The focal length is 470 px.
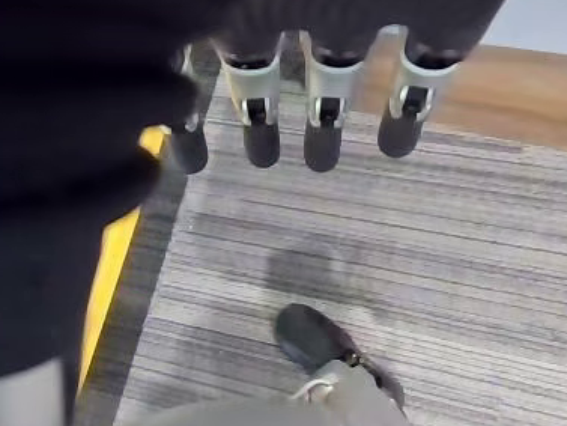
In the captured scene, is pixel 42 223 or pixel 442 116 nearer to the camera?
pixel 42 223

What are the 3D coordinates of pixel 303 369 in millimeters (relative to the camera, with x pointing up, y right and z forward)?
(-196, 24, 594)

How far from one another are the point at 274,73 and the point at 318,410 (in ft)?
0.608

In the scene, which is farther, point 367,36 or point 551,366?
point 551,366

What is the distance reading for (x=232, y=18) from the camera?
8.4 cm

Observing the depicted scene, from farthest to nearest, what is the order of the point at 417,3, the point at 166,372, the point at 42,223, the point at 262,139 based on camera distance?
the point at 166,372 > the point at 262,139 > the point at 417,3 > the point at 42,223

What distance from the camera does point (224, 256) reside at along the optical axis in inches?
25.57

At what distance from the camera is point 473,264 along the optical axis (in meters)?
0.614

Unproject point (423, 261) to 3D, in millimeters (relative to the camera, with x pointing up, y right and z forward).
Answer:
(-63, 181, 622)

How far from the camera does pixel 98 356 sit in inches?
25.05

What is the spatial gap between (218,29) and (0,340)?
2.25 inches

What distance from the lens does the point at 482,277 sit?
608mm

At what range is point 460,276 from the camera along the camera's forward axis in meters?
0.612

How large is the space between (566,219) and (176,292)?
1.686 ft

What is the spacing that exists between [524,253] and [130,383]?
53.4 cm

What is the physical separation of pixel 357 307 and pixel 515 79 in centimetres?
32.3

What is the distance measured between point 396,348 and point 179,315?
11.21 inches

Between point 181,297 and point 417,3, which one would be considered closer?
point 417,3

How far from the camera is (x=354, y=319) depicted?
2.008 ft

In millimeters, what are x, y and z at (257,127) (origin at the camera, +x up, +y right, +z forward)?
(38, -12, 213)

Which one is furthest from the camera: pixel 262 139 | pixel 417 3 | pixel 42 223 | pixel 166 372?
pixel 166 372

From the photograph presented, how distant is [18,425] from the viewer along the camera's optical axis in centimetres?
6.9

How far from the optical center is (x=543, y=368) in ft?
1.877
